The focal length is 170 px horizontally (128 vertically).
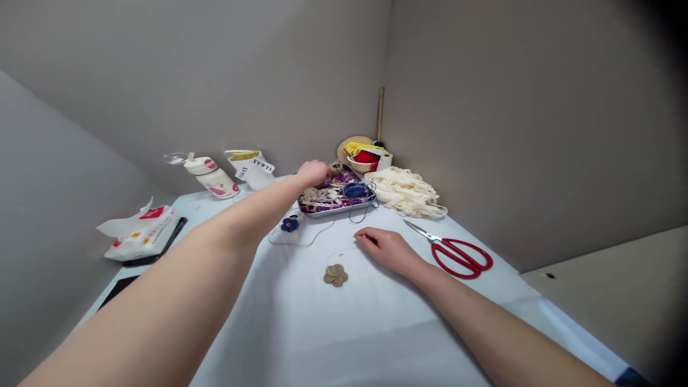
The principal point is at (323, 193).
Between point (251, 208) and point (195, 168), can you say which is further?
point (195, 168)

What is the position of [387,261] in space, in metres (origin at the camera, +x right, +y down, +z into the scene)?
(0.106, 0.150, 0.279)

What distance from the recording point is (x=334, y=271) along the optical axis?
317mm

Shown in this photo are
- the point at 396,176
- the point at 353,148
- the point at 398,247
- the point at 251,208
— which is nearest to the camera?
the point at 251,208

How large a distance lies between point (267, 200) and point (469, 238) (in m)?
0.412

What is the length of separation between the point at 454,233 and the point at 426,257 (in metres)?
0.100

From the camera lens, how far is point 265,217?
0.808 feet

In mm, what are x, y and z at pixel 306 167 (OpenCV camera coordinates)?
(-44, -89, 423)

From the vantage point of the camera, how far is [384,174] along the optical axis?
0.468 meters

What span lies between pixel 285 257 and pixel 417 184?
377 millimetres

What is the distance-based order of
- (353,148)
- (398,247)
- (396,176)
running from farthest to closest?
(353,148) > (396,176) > (398,247)

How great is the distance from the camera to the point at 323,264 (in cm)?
33.8

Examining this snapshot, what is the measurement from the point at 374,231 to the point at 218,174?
1.633ft

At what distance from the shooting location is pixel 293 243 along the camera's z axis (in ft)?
1.272

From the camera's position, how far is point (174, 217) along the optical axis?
473 mm

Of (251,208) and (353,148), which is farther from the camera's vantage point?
(353,148)

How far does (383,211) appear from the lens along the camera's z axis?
0.435 metres

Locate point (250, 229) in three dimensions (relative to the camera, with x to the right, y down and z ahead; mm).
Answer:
(-95, 62, 218)

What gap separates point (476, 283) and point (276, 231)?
0.406m

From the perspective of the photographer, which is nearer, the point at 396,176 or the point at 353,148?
the point at 396,176

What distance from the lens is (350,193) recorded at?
1.449 ft

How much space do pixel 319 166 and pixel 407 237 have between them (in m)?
0.302

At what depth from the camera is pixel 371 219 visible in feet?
1.383
